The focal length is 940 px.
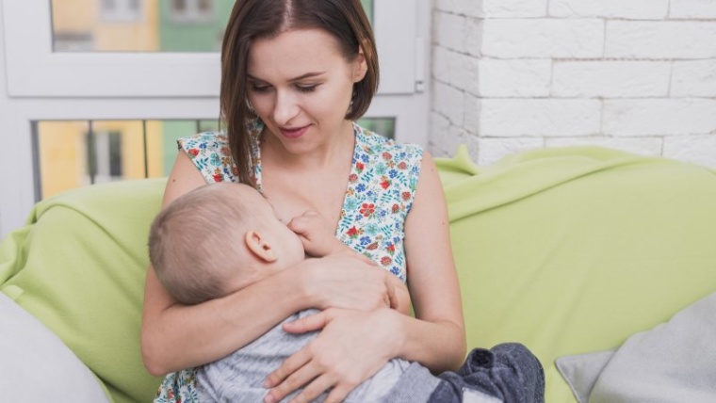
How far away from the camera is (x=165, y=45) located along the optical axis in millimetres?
2496

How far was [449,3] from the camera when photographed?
8.06ft

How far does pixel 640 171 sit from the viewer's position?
2125 millimetres

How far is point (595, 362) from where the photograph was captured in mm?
1940

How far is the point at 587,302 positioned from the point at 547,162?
33 centimetres

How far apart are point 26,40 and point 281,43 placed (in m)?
1.14

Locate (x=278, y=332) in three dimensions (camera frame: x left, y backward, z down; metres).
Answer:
(0.12, -1.43, 0.20)

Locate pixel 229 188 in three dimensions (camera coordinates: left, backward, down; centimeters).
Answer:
(20, -143, -2)

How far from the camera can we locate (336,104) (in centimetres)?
160

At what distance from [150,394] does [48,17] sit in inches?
42.6

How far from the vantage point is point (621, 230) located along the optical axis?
204 centimetres

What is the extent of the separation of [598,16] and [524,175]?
51 cm

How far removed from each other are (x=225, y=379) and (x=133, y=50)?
1.30m

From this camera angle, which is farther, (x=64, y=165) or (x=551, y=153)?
(x=64, y=165)

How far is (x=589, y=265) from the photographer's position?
2006 millimetres

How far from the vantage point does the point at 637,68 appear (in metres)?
2.35

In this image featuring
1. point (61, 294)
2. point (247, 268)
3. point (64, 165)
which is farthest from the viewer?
point (64, 165)

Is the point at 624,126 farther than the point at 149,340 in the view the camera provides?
Yes

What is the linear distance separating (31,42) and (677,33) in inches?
64.4

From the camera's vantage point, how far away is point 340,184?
180 centimetres

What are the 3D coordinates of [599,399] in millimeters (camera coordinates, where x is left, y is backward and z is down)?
(-471, -1825, 386)

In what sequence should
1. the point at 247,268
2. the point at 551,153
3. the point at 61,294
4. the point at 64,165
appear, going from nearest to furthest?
the point at 247,268, the point at 61,294, the point at 551,153, the point at 64,165

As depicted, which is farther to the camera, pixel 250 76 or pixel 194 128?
pixel 194 128
